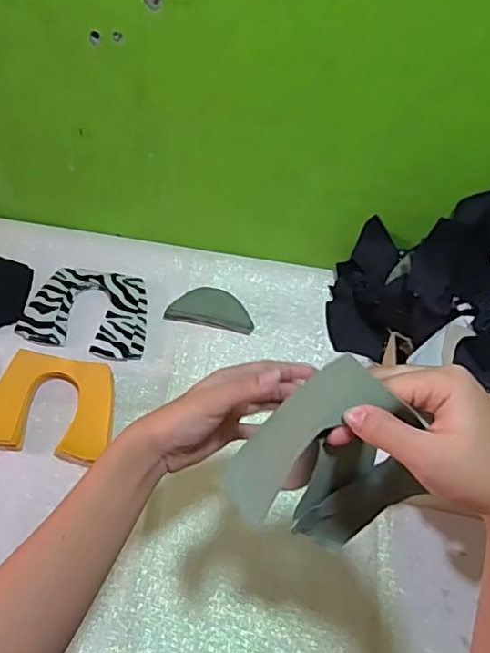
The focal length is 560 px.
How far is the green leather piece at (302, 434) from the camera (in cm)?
35.4
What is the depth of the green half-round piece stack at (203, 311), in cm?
76.2
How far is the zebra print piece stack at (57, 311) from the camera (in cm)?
75.2
